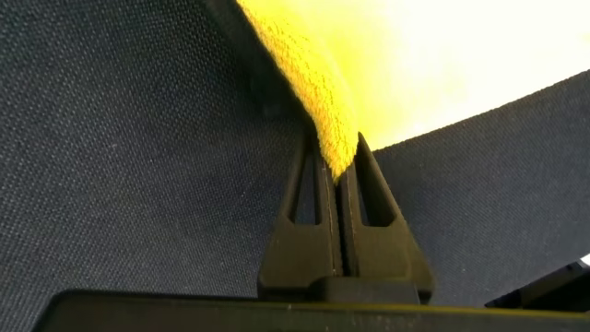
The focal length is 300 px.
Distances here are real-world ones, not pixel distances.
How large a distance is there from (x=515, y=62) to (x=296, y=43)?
0.121 meters

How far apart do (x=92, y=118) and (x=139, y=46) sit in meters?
0.031

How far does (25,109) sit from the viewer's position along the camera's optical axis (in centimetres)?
9.8

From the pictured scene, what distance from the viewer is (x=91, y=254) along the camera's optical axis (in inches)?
4.87

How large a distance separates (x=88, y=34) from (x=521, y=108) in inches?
8.56

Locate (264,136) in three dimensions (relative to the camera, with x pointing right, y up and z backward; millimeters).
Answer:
(-11, 12, -130)

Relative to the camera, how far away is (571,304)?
330mm

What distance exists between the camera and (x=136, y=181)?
0.119 metres

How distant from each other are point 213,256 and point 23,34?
0.109 m

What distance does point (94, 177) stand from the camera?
113mm

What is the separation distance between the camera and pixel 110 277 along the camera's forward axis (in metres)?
0.130

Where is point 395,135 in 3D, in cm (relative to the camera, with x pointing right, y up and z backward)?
(5.1, 1.4, -14.4)

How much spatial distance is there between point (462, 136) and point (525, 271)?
157 mm

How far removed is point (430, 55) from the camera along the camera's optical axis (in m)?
0.133

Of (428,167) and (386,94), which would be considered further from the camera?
(428,167)

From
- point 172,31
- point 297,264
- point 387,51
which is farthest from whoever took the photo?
point 387,51

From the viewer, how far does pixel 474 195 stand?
0.190m

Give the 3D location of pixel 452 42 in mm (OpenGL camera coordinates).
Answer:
(74, 55, -134)

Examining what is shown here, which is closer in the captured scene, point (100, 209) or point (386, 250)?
point (386, 250)

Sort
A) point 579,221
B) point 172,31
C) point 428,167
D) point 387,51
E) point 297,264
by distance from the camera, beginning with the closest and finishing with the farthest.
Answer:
point 297,264 → point 172,31 → point 387,51 → point 428,167 → point 579,221

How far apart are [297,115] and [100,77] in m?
0.075

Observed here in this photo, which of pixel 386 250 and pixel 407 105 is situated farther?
pixel 407 105

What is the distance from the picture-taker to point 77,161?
10.9 centimetres
